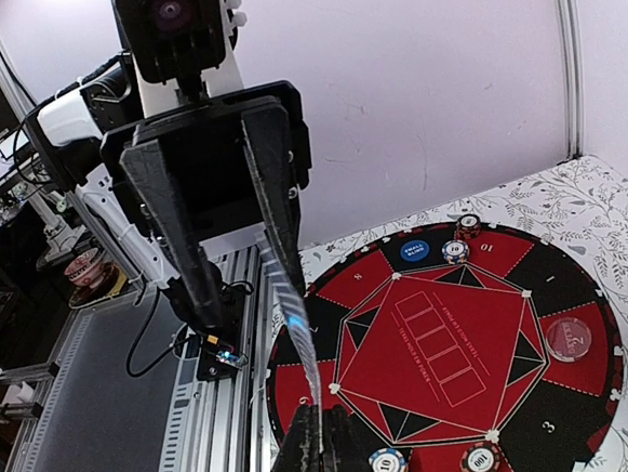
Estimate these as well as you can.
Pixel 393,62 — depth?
22.3 inches

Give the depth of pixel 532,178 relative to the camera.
24.4 inches

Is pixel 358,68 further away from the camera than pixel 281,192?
yes

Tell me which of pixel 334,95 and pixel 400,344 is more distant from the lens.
pixel 334,95

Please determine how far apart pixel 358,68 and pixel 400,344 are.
17.3 inches

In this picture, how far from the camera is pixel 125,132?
6.2 inches

